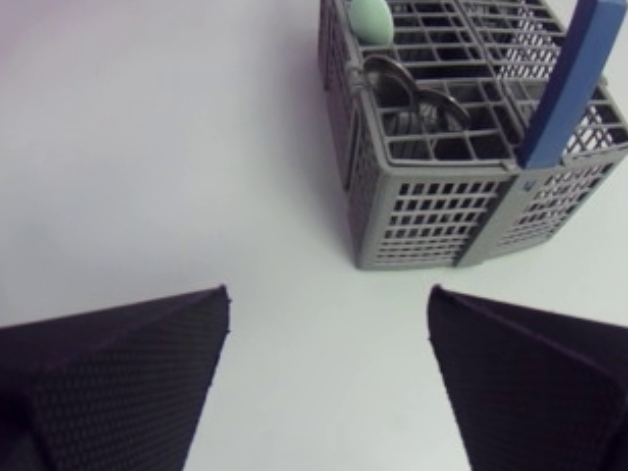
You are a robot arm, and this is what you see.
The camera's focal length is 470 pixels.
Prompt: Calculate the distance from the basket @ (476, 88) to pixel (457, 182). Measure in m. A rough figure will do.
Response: Roughly 0.05 m in a straight line.

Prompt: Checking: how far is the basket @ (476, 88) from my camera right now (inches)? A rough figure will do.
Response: Looks like 9 in.

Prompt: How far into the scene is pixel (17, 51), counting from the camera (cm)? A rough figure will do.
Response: The depth is 40 cm.

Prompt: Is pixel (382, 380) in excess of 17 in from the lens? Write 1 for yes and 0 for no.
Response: 0

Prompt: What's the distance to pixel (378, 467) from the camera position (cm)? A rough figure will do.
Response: Maybe 24 cm.

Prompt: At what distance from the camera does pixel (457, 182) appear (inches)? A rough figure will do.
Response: It's roughly 8 in from the lens.

